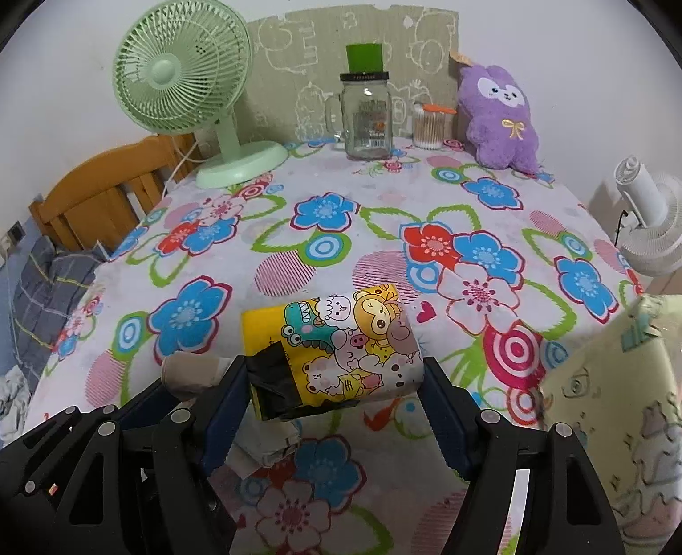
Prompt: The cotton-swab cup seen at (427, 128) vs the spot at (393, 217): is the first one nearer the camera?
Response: No

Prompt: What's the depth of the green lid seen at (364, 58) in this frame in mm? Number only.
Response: 292

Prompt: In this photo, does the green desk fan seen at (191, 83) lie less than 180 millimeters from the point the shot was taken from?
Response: No

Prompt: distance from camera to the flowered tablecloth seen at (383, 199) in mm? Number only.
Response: 303

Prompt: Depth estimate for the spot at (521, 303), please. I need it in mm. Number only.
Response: 182

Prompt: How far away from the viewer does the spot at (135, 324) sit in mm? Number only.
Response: 203

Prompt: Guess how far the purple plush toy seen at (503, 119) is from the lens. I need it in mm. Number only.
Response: 322

